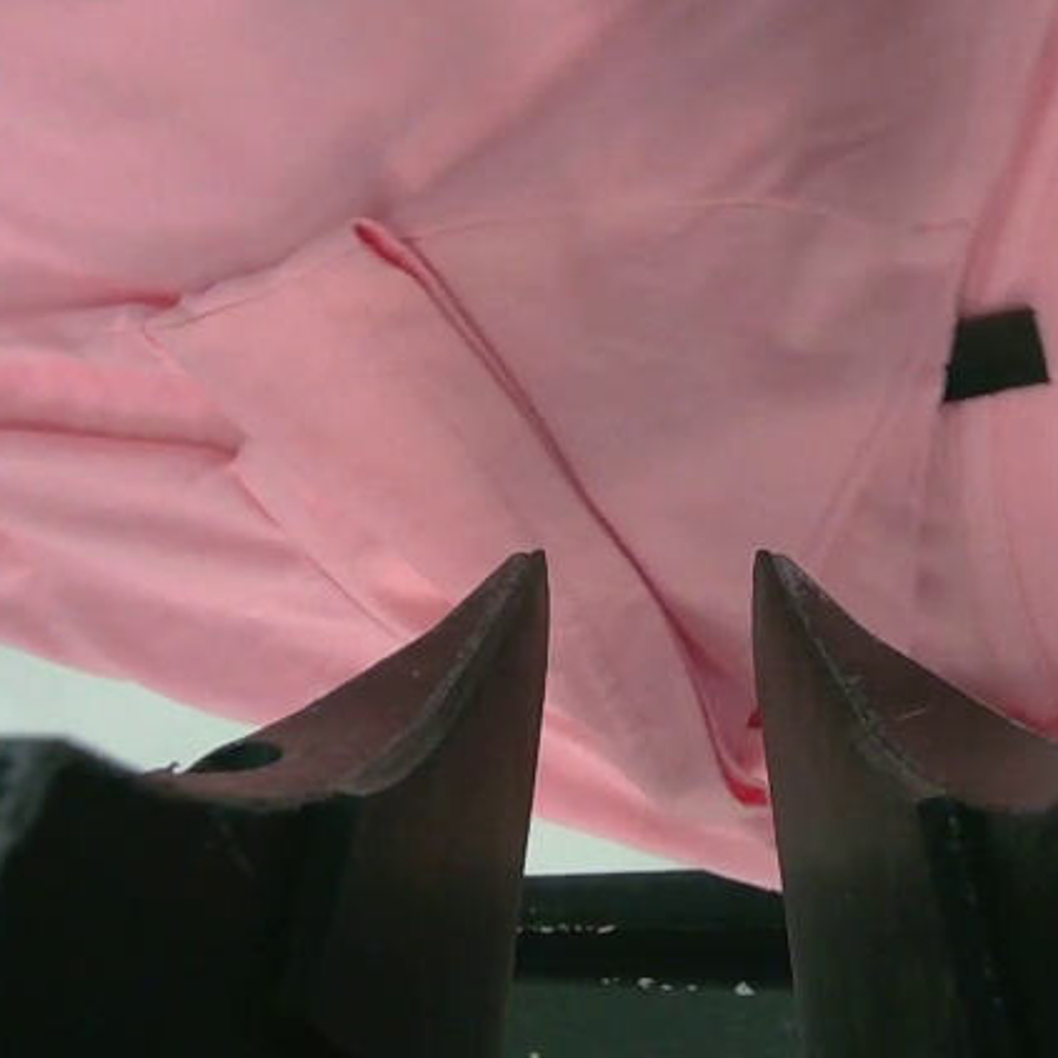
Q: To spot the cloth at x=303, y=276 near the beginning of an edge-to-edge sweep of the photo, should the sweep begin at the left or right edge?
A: left
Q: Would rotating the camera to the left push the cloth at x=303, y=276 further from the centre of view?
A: no
